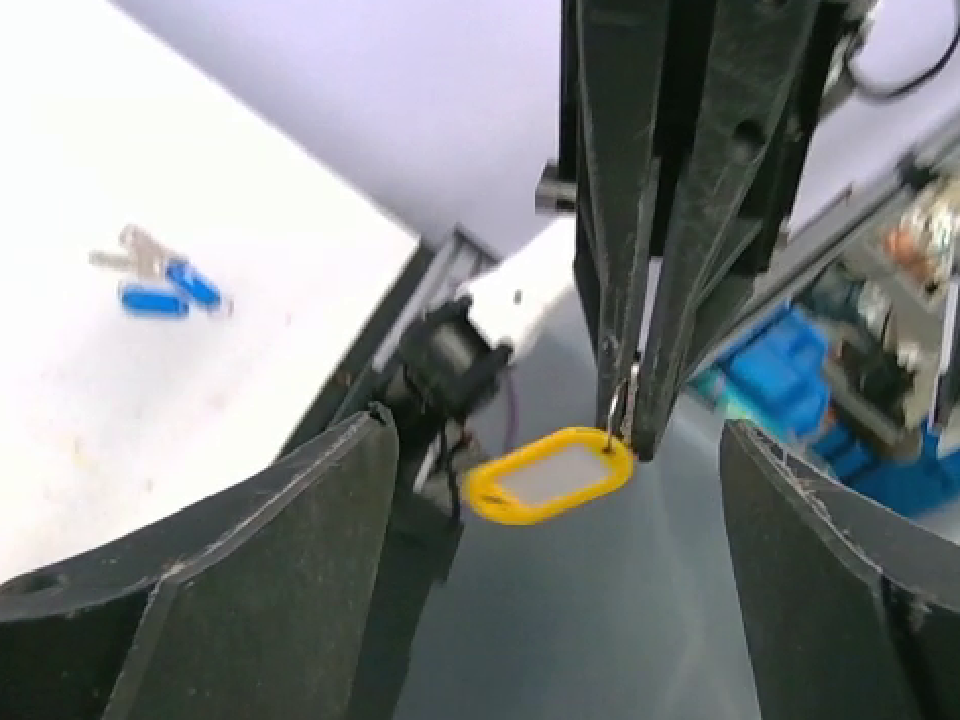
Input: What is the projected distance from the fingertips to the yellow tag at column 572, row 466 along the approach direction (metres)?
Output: 0.018
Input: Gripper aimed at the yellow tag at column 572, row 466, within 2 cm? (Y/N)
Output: N.
